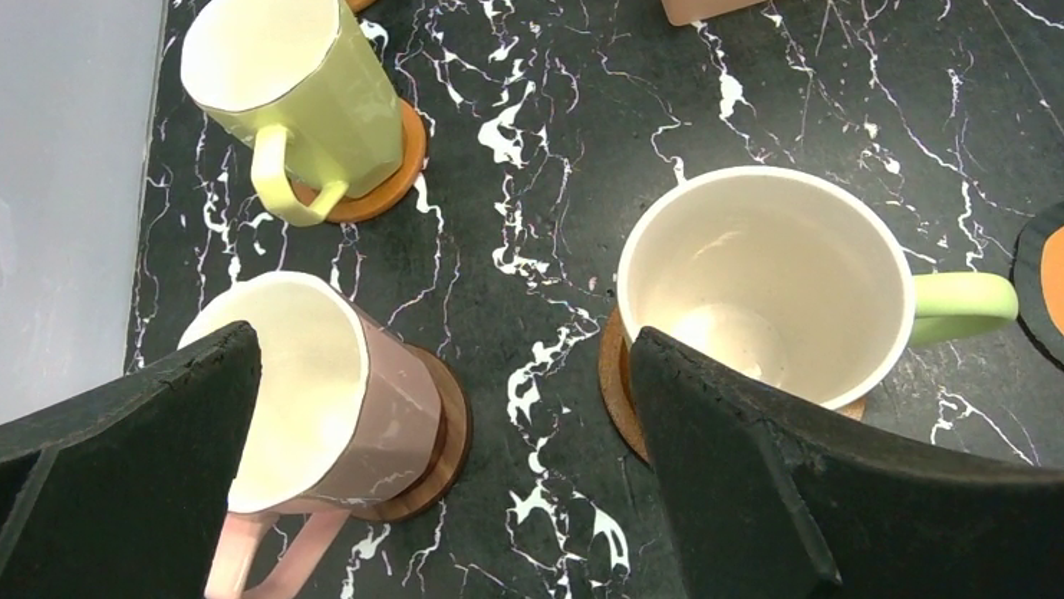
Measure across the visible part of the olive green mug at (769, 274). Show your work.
Actual size ≈ 11.1 cm
Edges: (632, 230), (961, 337)
Size in pixels = √((961 − 632)² + (337 − 230)²) = 346 px
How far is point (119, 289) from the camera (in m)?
0.412
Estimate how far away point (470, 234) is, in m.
0.347
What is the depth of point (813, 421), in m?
0.088
